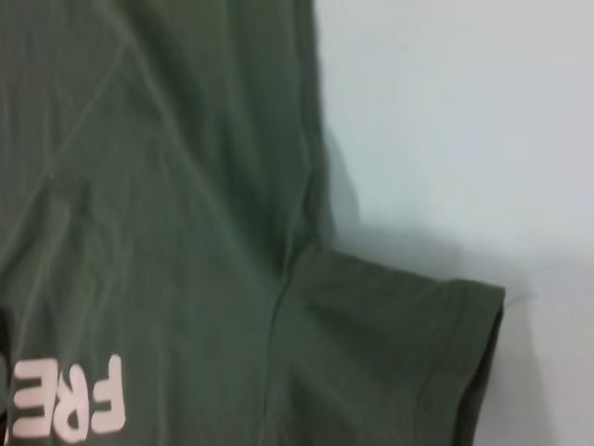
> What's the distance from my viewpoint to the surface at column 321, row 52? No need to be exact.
That's 12 in.
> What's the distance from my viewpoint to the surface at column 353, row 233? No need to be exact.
That's 11 in.
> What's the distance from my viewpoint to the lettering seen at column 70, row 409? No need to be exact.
That's 15 in.
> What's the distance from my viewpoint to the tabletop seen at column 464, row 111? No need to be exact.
That's 10 in.
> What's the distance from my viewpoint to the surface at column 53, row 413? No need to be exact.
That's 16 in.
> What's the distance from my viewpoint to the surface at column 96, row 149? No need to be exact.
That's 16 in.
